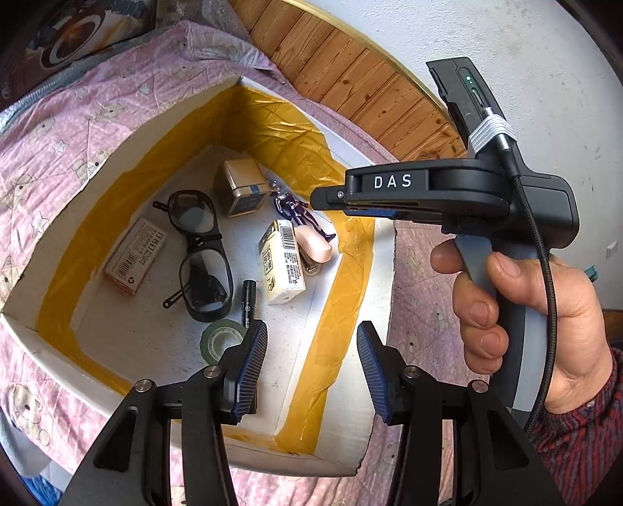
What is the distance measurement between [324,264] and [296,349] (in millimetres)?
115

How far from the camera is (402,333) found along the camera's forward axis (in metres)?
0.360

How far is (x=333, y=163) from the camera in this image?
28.0 centimetres

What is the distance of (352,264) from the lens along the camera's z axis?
0.258m

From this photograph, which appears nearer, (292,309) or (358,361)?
(358,361)

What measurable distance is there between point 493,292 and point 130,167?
0.259 metres

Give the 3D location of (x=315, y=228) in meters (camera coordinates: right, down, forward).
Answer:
(0.006, -0.049, 0.334)

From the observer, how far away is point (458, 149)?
0.511 metres

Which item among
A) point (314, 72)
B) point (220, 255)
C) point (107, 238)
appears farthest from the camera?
point (314, 72)

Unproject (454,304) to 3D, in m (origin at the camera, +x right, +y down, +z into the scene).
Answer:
(0.085, 0.024, 0.123)

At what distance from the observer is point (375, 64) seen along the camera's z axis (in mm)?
408

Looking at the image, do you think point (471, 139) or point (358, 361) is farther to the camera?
point (358, 361)

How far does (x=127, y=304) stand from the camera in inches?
6.74

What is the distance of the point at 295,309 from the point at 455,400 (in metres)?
0.221

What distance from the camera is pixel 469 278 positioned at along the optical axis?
0.118m

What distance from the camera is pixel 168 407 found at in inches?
2.49

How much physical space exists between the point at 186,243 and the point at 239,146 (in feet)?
0.499
